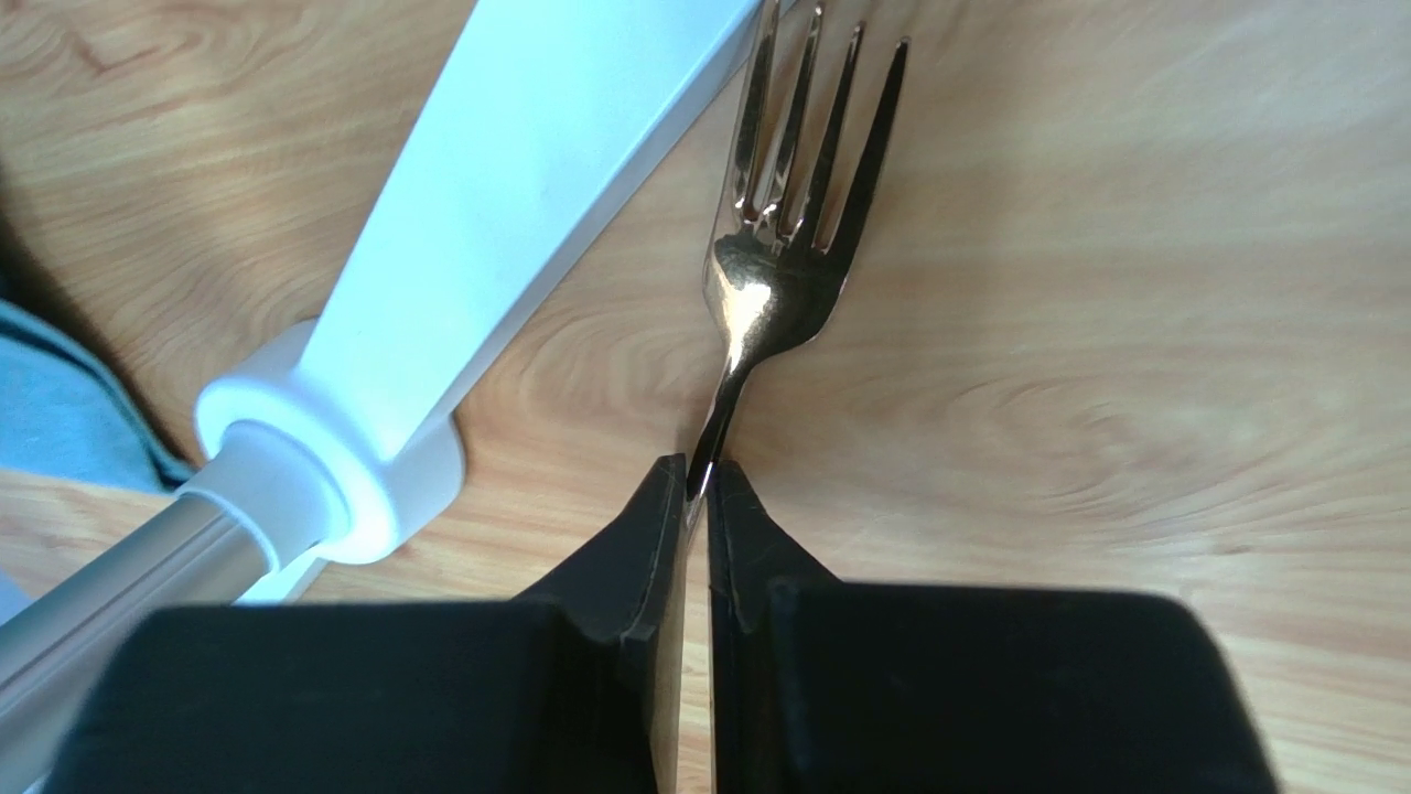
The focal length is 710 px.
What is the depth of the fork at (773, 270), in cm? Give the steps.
Real size ≈ 2.3 cm
Edge pixels: (707, 256), (843, 285)
Size in pixels = √((843 - 707)² + (285 - 256)²) = 139 px
Depth = focal length × real size / size in pixels = 710 × 2.3 / 139 = 11.7 cm
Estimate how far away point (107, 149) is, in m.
0.166
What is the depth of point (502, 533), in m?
0.194
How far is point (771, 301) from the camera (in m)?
0.117
